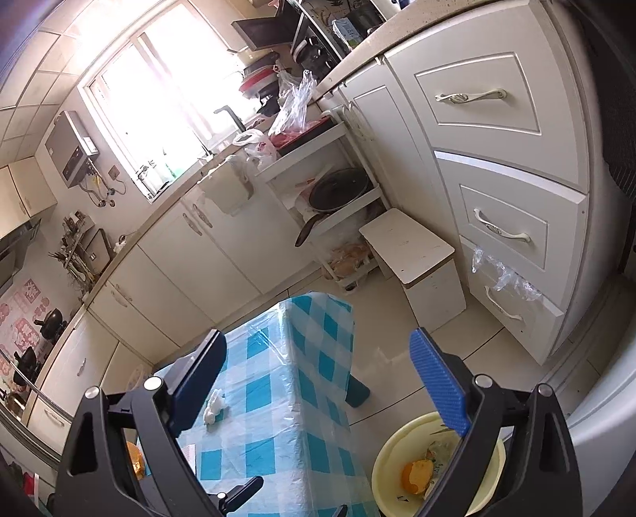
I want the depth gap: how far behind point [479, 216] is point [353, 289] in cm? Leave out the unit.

66.7

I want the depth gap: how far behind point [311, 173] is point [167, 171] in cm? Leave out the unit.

37.0

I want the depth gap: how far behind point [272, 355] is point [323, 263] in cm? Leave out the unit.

61.4

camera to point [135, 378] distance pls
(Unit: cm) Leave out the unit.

108.6

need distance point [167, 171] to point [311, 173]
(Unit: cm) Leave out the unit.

111.5

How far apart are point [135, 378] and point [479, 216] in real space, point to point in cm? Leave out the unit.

178.8

